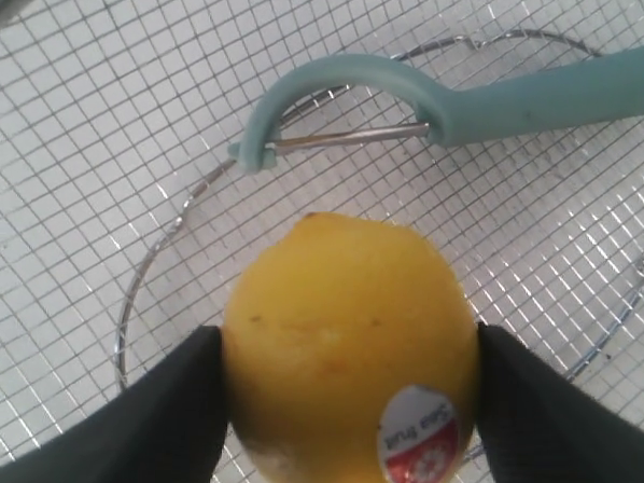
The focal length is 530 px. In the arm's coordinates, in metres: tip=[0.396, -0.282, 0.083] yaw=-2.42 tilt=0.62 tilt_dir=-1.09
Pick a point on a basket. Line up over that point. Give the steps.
Basket: at (87, 149)
Spot straight below the gripper: (350, 363)
Error right in the picture ≈ -0.067 m
Error up in the picture ≈ 0.055 m
Picture right, in the arm's axes = (cos(yaw), sin(yaw)) = (cos(-2.42), sin(-2.42)) = (-0.751, -0.661)
Picture up, in the arm's axes = (-sin(yaw), cos(yaw)) = (0.661, -0.751)
Move = error right · picture right + error up · picture up = -0.067 · (-0.751, -0.661) + 0.055 · (0.661, -0.751) = (0.087, 0.003) m
Target = tip + move = (0.396, -0.282) + (0.087, 0.003) = (0.483, -0.279) m
Length of the move = √(0.087² + 0.003²) = 0.087 m
Lined up before the move (within 0.02 m)? 0.087 ≥ 0.02, so no
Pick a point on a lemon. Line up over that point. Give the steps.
Lemon: at (350, 353)
Spot straight below the gripper: (350, 363)
Error right in the picture ≈ -0.004 m
Error up in the picture ≈ 0.003 m
Picture right, in the arm's axes = (cos(yaw), sin(yaw)) = (cos(-2.42), sin(-2.42)) = (-0.751, -0.661)
Picture up, in the arm's axes = (-sin(yaw), cos(yaw)) = (0.661, -0.751)
Move = error right · picture right + error up · picture up = -0.004 · (-0.751, -0.661) + 0.003 · (0.661, -0.751) = (0.005, 0.000) m
Target = tip + move = (0.396, -0.282) + (0.005, 0.000) = (0.401, -0.282) m
Length of the move = √(0.005² + 0.000²) = 0.005 m
Lined up before the move (within 0.02 m)? 0.005 < 0.02, so yes
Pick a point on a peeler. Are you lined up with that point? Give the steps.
Peeler: at (518, 101)
Spot straight below the gripper: (350, 363)
Error right in the picture ≈ 0.059 m
Error up in the picture ≈ 0.080 m
Picture right, in the arm's axes = (cos(yaw), sin(yaw)) = (cos(-2.42), sin(-2.42)) = (-0.751, -0.661)
Picture up, in the arm's axes = (-sin(yaw), cos(yaw)) = (0.661, -0.751)
Move = error right · picture right + error up · picture up = 0.059 · (-0.751, -0.661) + 0.080 · (0.661, -0.751) = (0.009, -0.099) m
Target = tip + move = (0.396, -0.282) + (0.009, -0.099) = (0.405, -0.381) m
Length of the move = √(0.009² + (-0.099)²) = 0.099 m
Lined up (within 0.02 m)? 0.099 ≥ 0.02, so no
